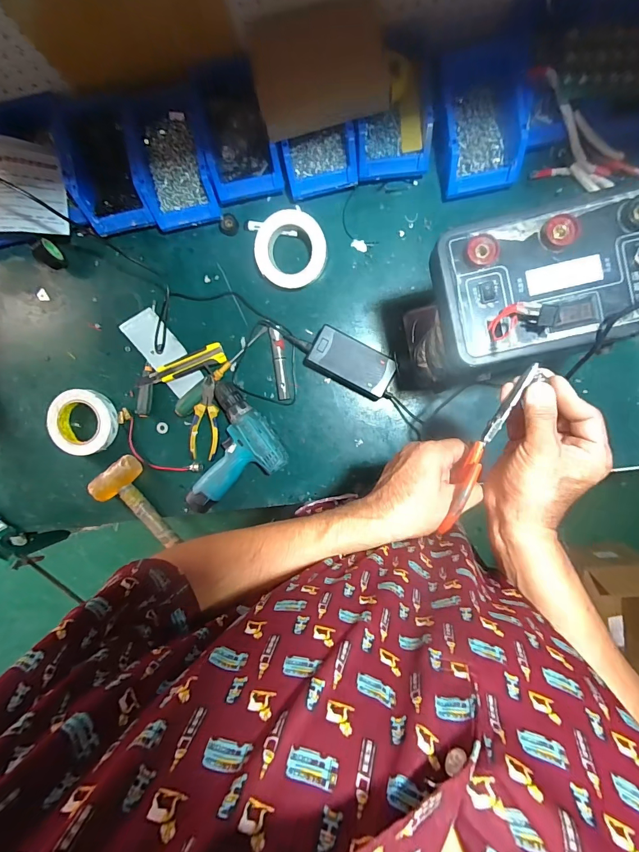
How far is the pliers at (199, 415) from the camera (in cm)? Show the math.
Edge pixels: (208, 376), (208, 461)
Physical span across the line of sight ≈ 15.5 cm
Span in pixels = 461 − 376 = 85 px
Focal length ≈ 370 px
Depth = focal length × physical span ÷ span in pixels = 370 × 15.5 ÷ 85 = 67.5 cm
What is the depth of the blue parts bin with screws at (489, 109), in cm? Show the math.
Edge pixels: (488, 41), (479, 194)
Physical span across the line of sight ≈ 24.0 cm
Span in pixels = √((488 − 479)² + (194 − 41)²) = 153 px
Depth = focal length × physical span ÷ span in pixels = 370 × 24.0 ÷ 153 = 58.0 cm
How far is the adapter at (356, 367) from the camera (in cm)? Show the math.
Edge pixels: (312, 343), (390, 384)
Physical span across the line of sight ≈ 15.6 cm
Span in pixels = √((390 − 312)² + (384 − 343)²) = 88 px
Depth = focal length × physical span ÷ span in pixels = 370 × 15.6 ÷ 88 = 65.6 cm
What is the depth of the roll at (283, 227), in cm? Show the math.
Edge pixels: (291, 208), (291, 290)
Physical span across the line of sight ≈ 13.9 cm
Span in pixels = 290 − 208 = 82 px
Depth = focal length × physical span ÷ span in pixels = 370 × 13.9 ÷ 82 = 62.7 cm
